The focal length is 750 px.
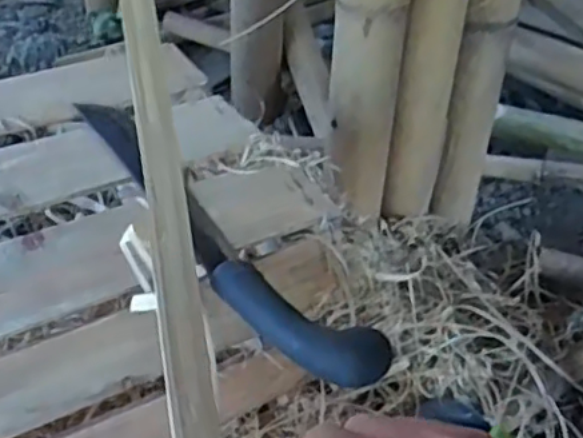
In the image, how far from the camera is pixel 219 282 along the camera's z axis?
551 mm

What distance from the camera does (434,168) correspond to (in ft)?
3.444

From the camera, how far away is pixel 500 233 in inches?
46.42

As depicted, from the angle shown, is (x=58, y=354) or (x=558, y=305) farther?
(x=558, y=305)

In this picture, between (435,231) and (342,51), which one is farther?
(435,231)

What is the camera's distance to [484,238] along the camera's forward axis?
3.821 feet

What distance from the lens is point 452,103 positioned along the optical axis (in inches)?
39.44

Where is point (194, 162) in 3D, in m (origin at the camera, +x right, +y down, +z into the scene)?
(-0.088, -0.051, 0.670)

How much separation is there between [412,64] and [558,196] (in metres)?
0.483

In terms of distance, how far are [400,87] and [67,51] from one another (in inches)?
33.00

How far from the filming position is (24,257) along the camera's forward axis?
1.824 feet

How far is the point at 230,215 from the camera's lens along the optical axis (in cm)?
61.3

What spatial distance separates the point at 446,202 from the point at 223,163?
0.515m

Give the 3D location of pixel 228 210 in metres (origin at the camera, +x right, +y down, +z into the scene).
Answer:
(-0.052, -0.007, 0.619)

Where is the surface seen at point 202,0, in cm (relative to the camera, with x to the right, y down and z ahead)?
(-20.2, -49.0, 168.9)

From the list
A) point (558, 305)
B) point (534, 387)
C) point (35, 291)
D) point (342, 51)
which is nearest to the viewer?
point (35, 291)

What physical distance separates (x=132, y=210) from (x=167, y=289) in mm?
353

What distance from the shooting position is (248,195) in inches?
25.25

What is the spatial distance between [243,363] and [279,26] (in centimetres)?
82.0

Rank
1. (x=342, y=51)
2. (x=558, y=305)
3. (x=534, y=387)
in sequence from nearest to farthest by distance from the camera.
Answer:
1. (x=534, y=387)
2. (x=342, y=51)
3. (x=558, y=305)

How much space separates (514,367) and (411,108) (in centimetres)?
34.9

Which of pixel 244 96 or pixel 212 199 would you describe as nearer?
pixel 212 199

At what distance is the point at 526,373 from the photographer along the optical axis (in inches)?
31.82
